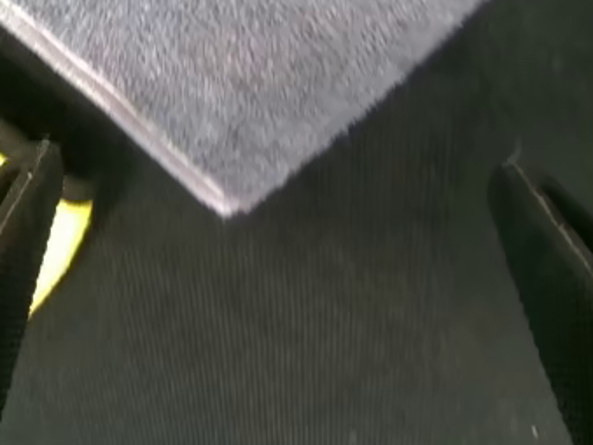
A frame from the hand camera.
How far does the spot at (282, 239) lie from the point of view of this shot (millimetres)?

150

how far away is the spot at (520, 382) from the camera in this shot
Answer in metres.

0.171

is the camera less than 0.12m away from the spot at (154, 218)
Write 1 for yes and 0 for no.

0

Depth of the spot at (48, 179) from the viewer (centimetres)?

10.7

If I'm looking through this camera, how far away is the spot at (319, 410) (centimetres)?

17.6

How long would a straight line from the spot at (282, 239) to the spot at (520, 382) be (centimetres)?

8.2

